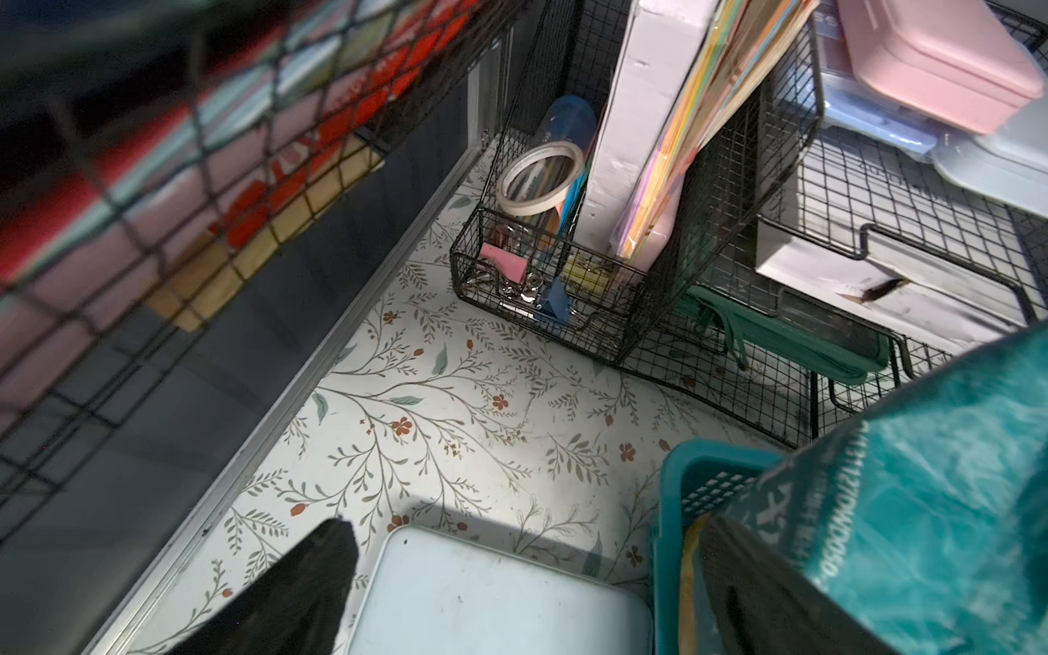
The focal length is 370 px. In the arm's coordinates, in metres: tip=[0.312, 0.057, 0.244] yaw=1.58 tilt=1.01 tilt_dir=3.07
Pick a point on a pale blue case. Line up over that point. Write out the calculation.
Pale blue case: pixel (499, 595)
Spot straight below the gripper: (487, 551)
Error right in the picture ≈ 0.011 m
Error up in the picture ≈ -0.025 m
Picture right, in the arm's axes = (cos(yaw), sin(yaw)) = (cos(1.58), sin(1.58)) = (-0.009, 1.000)
Picture up, in the arm's axes = (-sin(yaw), cos(yaw)) = (-1.000, -0.009)
Move = error right × picture right + error up × picture up = 0.011 × (-0.009, 1.000) + (-0.025) × (-1.000, -0.009) = (0.025, 0.011) m
New position = tip + move = (0.312, 0.057) + (0.025, 0.011) = (0.337, 0.068) m
Distance to move = √(0.025² + 0.011²) = 0.027 m
Already lined up (within 0.02 m)? 0.027 ≥ 0.02, so no
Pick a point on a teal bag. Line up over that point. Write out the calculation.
Teal bag: pixel (935, 481)
Spot straight below the gripper: (487, 551)
Error right in the picture ≈ 0.122 m
Error up in the picture ≈ 0.013 m
Picture right, in the arm's axes = (cos(yaw), sin(yaw)) = (cos(1.58), sin(1.58)) = (-0.009, 1.000)
Picture up, in the arm's axes = (-sin(yaw), cos(yaw)) = (-1.000, -0.009)
Move = error right × picture right + error up × picture up = 0.122 × (-0.009, 1.000) + 0.013 × (-1.000, -0.009) = (-0.014, 0.122) m
New position = tip + move = (0.312, 0.057) + (-0.014, 0.122) = (0.298, 0.179) m
Distance to move = √((-0.014)² + 0.122²) = 0.123 m
Already lined up (within 0.02 m)? 0.123 ≥ 0.02, so no
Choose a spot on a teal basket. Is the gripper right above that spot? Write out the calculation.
Teal basket: pixel (676, 471)
Spot straight below the gripper: (487, 551)
Error right in the picture ≈ 0.118 m
Error up in the picture ≈ 0.042 m
Picture right, in the arm's axes = (cos(yaw), sin(yaw)) = (cos(1.58), sin(1.58)) = (-0.009, 1.000)
Picture up, in the arm's axes = (-sin(yaw), cos(yaw)) = (-1.000, -0.009)
Move = error right × picture right + error up × picture up = 0.118 × (-0.009, 1.000) + 0.042 × (-1.000, -0.009) = (-0.043, 0.118) m
New position = tip + move = (0.312, 0.057) + (-0.043, 0.118) = (0.269, 0.175) m
Distance to move = √((-0.043)² + 0.118²) = 0.126 m
Lined up (within 0.02 m)? 0.126 ≥ 0.02, so no
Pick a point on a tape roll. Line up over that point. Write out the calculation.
Tape roll: pixel (542, 179)
Spot straight below the gripper: (487, 551)
Error right in the picture ≈ 0.039 m
Error up in the picture ≈ 0.310 m
Picture right, in the arm's axes = (cos(yaw), sin(yaw)) = (cos(1.58), sin(1.58)) = (-0.009, 1.000)
Picture up, in the arm's axes = (-sin(yaw), cos(yaw)) = (-1.000, -0.009)
Move = error right × picture right + error up × picture up = 0.039 × (-0.009, 1.000) + 0.310 × (-1.000, -0.009) = (-0.310, 0.036) m
New position = tip + move = (0.312, 0.057) + (-0.310, 0.036) = (0.002, 0.093) m
Distance to move = √((-0.310)² + 0.036²) = 0.312 m
Already lined up (within 0.02 m)? 0.312 ≥ 0.02, so no
